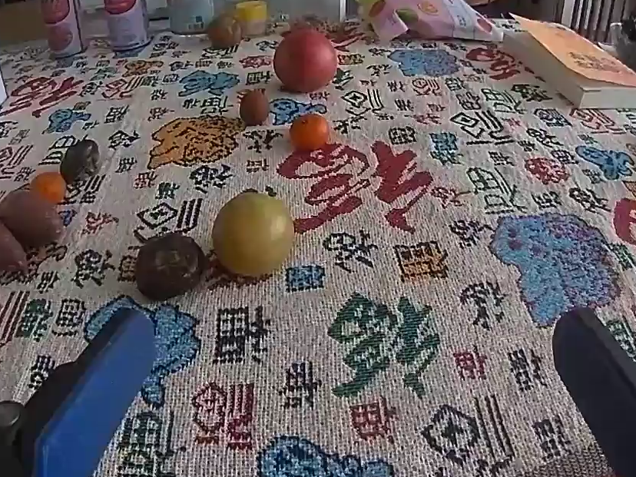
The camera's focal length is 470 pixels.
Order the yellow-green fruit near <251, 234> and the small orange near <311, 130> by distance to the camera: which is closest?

yellow-green fruit

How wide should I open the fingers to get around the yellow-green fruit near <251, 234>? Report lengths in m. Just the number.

0.048

